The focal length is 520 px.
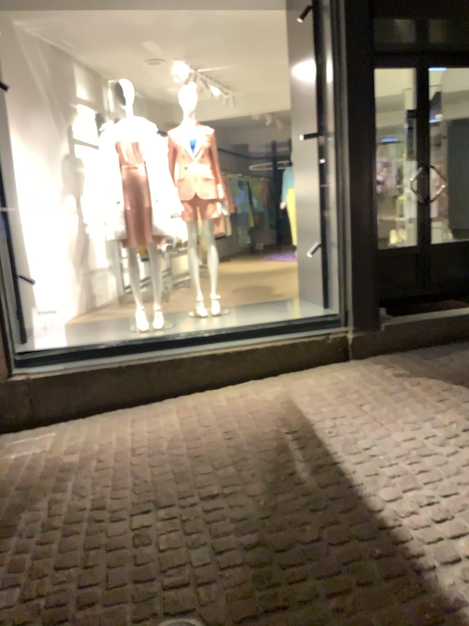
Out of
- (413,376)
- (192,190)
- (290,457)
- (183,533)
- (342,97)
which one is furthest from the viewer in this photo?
(192,190)

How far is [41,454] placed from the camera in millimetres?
3172

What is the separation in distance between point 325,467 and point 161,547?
0.89m

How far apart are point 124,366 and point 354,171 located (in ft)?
7.28

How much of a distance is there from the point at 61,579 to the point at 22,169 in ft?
10.9

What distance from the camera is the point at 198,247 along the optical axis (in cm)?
449

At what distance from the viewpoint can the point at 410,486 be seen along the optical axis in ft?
7.66

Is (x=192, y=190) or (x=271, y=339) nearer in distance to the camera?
(x=271, y=339)

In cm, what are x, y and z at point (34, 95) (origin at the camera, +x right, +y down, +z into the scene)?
(-171, -180, 450)

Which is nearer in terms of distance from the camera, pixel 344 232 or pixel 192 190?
pixel 344 232

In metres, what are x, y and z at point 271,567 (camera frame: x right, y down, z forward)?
(0.14, 0.97, 1.95)

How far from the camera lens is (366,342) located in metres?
4.03

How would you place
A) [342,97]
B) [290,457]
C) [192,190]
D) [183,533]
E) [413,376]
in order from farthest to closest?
[192,190], [342,97], [413,376], [290,457], [183,533]

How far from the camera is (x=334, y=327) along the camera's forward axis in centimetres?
412

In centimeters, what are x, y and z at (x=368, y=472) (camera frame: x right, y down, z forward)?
(64, 79, 250)

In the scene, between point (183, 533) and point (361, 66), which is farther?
point (361, 66)

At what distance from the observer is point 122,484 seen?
8.86 feet

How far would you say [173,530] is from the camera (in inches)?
88.8

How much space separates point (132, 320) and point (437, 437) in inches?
93.9

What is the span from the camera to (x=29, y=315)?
12.7ft

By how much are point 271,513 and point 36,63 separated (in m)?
4.19

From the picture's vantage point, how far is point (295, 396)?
139 inches

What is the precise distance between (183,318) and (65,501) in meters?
1.98
